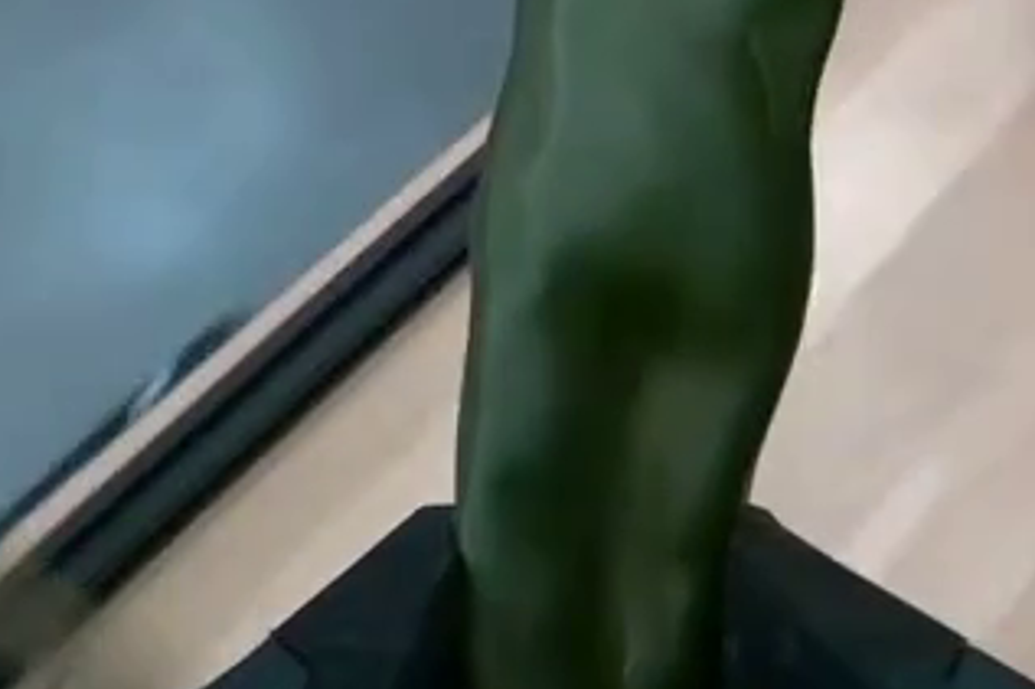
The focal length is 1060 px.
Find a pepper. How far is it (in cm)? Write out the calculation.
Position in the image: (644, 213)
Opposite edges: (465, 381), (767, 414)
Apparent span = √((767 - 465)² + (414 - 381)²) = 304 px
True span ≈ 2.6 cm
Distance from the camera = focal length × true span / apparent span = 1060 × 2.6 / 304 = 9.1 cm
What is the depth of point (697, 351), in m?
0.09
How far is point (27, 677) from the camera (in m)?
0.31
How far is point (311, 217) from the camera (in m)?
1.30
